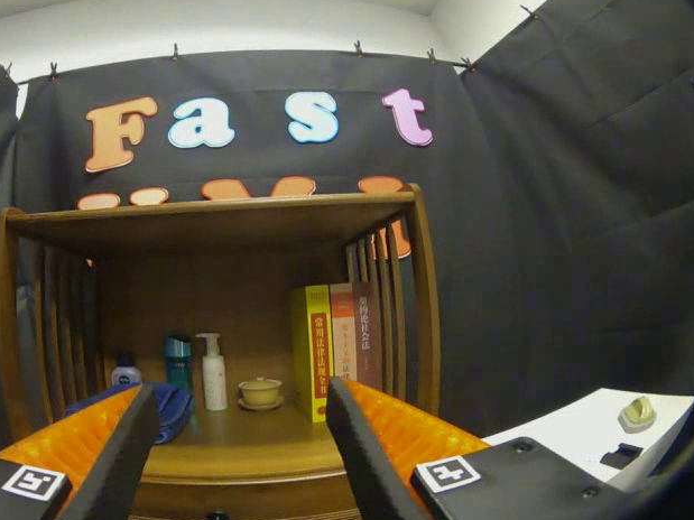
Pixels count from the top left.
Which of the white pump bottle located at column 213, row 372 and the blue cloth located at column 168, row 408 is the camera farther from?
The white pump bottle
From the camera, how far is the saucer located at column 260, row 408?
0.651 m
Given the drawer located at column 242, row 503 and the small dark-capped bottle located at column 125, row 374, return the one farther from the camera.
The small dark-capped bottle
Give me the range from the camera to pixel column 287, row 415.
0.648 m
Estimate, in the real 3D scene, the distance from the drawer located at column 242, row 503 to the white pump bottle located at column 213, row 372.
0.352 m
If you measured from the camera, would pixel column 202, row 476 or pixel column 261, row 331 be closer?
Pixel column 202, row 476
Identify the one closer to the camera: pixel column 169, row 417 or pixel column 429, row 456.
Pixel column 429, row 456
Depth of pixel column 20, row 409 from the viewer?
0.301 m
